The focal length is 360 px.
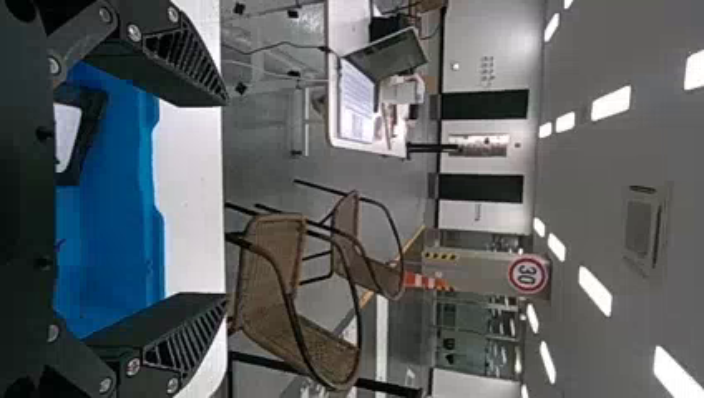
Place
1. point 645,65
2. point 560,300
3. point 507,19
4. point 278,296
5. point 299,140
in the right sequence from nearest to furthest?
point 278,296, point 299,140, point 645,65, point 560,300, point 507,19

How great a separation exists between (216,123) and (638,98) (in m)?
4.535

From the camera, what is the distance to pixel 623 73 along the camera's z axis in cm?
406.7

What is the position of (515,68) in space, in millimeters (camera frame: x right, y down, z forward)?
(3484, -2838, 7876)

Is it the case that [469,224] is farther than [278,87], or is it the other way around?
[469,224]

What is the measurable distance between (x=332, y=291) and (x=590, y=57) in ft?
16.257

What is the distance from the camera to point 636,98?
3.740 metres

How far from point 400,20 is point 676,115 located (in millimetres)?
3019

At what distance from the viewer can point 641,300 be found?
336.0cm

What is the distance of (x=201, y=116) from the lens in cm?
48.7

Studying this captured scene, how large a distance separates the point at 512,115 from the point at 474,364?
6.001 m

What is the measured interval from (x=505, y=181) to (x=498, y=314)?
3175 millimetres

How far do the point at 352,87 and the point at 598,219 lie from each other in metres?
4.609

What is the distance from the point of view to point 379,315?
4.716 metres

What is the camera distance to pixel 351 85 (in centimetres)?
117.5

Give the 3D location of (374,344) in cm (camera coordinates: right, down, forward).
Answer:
(21.8, 184.4, 451.3)

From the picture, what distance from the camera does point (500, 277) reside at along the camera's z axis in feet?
17.565

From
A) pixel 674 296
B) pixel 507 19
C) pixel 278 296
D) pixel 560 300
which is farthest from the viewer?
pixel 507 19

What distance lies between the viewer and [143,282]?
333 mm

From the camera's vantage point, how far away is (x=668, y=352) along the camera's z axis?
286.3cm

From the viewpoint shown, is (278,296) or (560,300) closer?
(278,296)

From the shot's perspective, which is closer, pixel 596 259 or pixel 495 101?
pixel 596 259

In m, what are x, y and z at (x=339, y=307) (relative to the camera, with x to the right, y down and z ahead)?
(-0.159, 1.002, 3.273)
